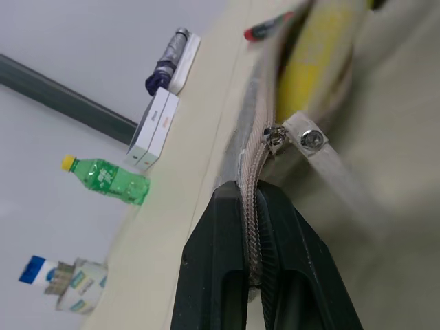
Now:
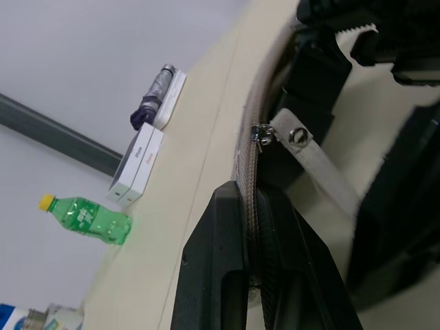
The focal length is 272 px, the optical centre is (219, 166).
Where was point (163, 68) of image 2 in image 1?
[177, 31]
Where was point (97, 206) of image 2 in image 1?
[116, 167]
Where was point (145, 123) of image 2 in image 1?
[160, 87]
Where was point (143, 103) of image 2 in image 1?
[157, 68]
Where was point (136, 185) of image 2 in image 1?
[153, 149]
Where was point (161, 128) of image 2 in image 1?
[177, 93]
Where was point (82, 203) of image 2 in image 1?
[102, 164]
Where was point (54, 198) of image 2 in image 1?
[75, 159]
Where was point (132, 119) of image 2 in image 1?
[147, 85]
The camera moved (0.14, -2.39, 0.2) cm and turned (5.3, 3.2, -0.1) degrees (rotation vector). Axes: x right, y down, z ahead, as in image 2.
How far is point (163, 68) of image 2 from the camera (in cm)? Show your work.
Same point in image 1: (177, 31)
Lens distortion: small
With the camera's turn undone = (177, 31) rotated by (-5.3, -3.2, 0.1) degrees = (164, 60)
Parallax in y = 60 - 68 = -8 px, too small to triangulate
Depth ≈ 74.7 cm
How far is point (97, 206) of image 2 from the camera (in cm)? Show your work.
Same point in image 1: (116, 167)
Lens distortion: small
With the camera's turn undone = (116, 167) rotated by (-5.3, -3.2, 0.1) degrees = (98, 192)
Parallax in y = 192 - 206 = -14 px
Pixels from centre = 192 - 166 = 26 px
Depth = (focal length · move down - pixels from centre · move ahead) / parallax = (272 · (-2.39) - 26 · 0.2) / (-14) = (-650.08 - 5.2) / (-14) = -655.28 / (-14) = 46.8 cm
